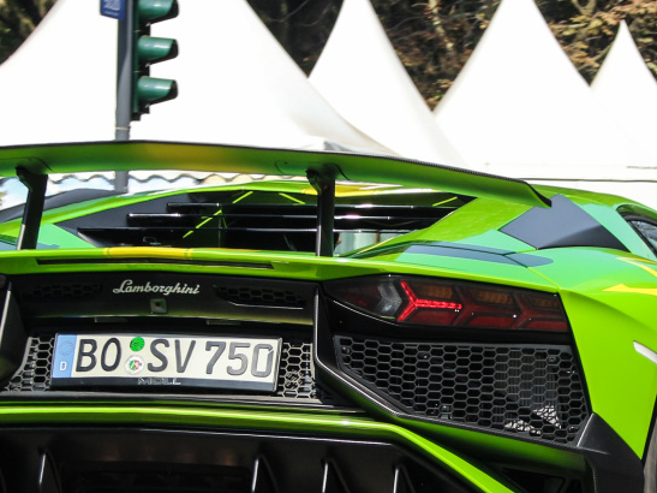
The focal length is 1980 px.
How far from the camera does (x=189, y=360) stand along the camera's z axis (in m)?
4.69

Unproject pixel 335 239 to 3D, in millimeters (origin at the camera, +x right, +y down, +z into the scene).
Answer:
(18, -16, 4979)

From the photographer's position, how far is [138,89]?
13.8 metres

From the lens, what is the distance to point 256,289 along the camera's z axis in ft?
15.3

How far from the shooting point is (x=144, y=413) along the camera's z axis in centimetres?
462

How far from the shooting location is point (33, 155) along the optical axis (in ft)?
16.3

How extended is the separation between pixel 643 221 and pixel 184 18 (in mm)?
12138

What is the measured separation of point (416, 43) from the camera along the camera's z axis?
1323 inches

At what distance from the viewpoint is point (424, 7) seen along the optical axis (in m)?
34.3

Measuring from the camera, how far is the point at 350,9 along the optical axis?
23075 mm

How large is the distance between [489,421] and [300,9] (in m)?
30.0

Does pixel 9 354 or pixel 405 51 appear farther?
pixel 405 51

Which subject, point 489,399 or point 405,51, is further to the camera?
point 405,51

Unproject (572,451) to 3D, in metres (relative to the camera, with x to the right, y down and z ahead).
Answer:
(0.57, 0.48, 4.60)

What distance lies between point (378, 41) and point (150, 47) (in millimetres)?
8779

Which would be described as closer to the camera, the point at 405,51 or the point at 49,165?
the point at 49,165

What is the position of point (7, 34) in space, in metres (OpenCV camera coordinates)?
(-5.91, -3.91, 36.58)

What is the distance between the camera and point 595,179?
67.6ft

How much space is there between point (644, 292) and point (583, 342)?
0.42m

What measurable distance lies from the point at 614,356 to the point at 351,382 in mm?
648

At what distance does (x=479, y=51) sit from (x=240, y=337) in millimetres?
18824
